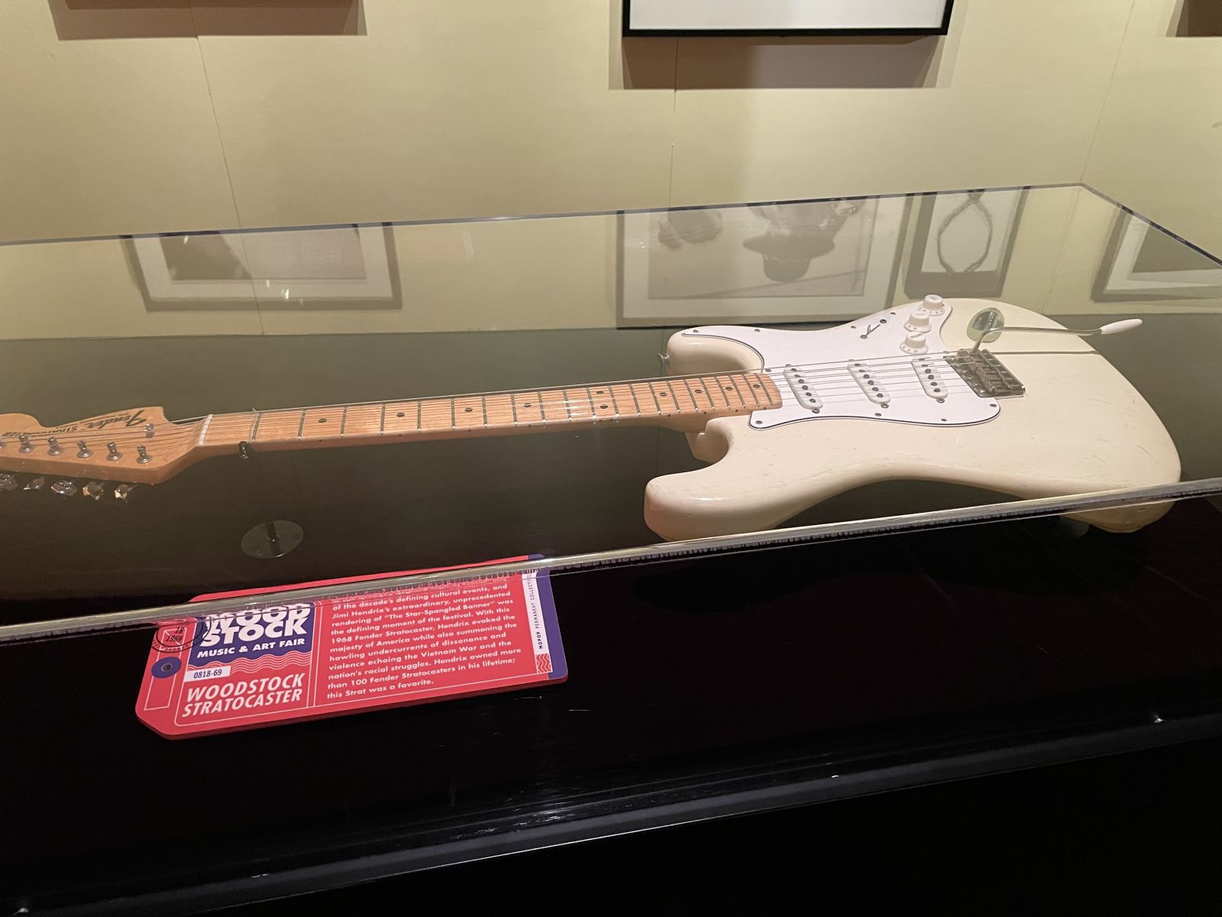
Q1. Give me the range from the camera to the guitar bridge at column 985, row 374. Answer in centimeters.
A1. 91.9 cm

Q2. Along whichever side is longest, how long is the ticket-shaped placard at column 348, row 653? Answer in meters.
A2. 0.324 m

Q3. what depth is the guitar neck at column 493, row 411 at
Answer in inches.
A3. 33.8 in

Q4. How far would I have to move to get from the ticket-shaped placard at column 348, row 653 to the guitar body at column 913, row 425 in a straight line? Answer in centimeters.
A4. 48.0 cm

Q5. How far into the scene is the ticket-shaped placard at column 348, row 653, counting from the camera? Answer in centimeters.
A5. 85.2 cm

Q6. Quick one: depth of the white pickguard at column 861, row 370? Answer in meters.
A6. 0.921 m

